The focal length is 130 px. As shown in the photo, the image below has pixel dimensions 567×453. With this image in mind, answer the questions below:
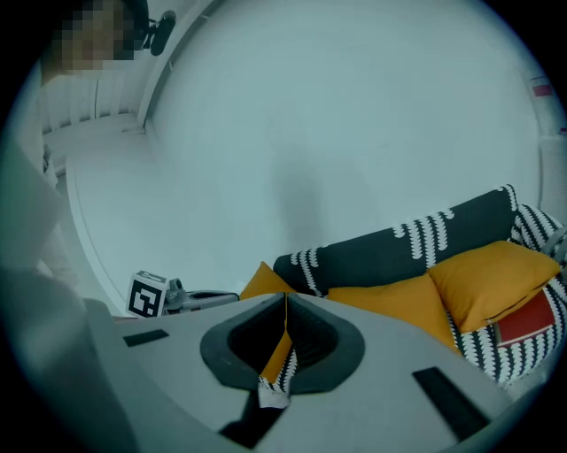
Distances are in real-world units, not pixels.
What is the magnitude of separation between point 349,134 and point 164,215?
1.640 metres

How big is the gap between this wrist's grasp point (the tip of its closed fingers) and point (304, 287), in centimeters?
79.3

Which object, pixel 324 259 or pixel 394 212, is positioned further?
pixel 324 259

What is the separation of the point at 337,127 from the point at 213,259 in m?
1.502

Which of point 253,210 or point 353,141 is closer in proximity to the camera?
point 353,141

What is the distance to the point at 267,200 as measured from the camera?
79.4 centimetres

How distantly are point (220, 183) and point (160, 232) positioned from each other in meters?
0.822

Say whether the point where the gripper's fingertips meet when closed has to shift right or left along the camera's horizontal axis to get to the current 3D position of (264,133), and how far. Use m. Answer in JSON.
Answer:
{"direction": "left", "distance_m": 0.104}

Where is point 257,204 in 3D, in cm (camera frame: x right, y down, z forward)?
(-17.6, -14.2, 83.7)

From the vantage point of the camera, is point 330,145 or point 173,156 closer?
point 330,145

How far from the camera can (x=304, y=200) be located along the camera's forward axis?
701mm

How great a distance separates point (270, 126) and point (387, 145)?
57.3 cm

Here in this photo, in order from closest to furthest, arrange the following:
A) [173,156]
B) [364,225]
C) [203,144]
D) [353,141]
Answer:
1. [353,141]
2. [364,225]
3. [203,144]
4. [173,156]

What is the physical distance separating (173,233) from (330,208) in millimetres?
1425

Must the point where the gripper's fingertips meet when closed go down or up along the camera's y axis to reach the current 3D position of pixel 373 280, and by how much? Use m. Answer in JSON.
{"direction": "down", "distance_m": 0.218}

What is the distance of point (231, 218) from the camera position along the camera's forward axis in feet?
3.210

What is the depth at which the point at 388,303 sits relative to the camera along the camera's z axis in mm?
398

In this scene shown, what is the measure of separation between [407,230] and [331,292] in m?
0.487

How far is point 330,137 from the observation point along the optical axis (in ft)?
1.719

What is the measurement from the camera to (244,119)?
64.5 cm

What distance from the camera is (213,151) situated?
818 millimetres

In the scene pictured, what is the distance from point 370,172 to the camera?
513 millimetres

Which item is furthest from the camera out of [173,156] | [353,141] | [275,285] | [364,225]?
[173,156]

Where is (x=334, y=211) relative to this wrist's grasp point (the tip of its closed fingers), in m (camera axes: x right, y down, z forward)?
(0.259, -0.130, 0.548)

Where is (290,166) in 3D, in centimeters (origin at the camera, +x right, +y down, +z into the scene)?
(2.7, -31.4, 66.1)

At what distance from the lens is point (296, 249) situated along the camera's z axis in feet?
2.773

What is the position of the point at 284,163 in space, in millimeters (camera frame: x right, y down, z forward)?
(0, -337, 665)
